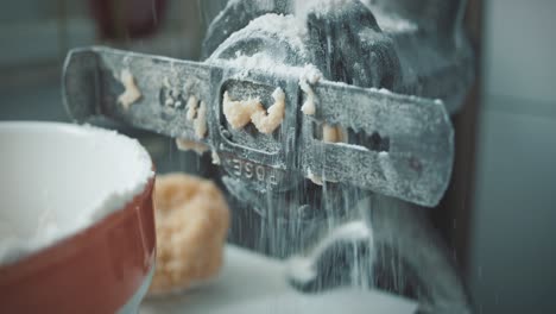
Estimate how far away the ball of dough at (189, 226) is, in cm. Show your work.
Opposite edges: (180, 172), (173, 292)
Actual span ≈ 7.1 cm
Span in pixels = √((180 − 173)² + (292 − 172)²) = 120 px
Focal length ≈ 620 px
Distance from the camera = focal length × actual span / span in pixels = 620 × 7.1 / 120 = 36.7 cm
